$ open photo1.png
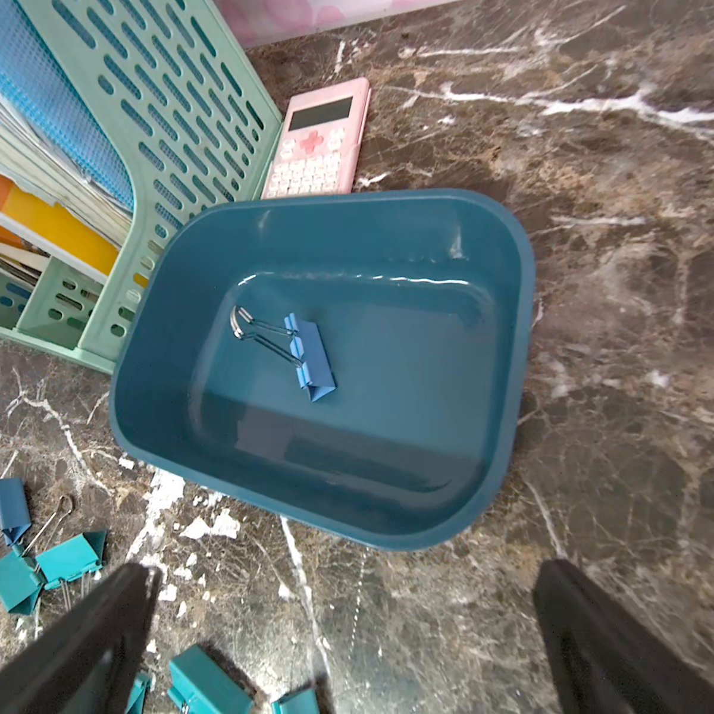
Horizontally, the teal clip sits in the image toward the left.
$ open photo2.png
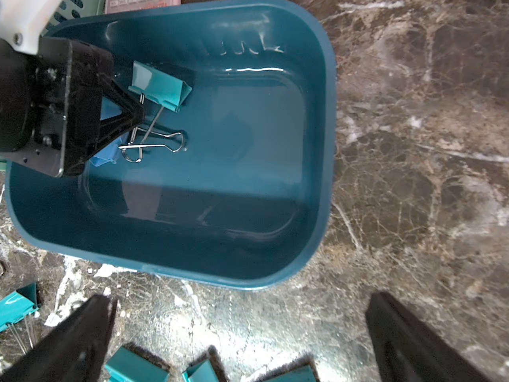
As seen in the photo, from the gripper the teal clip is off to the left.
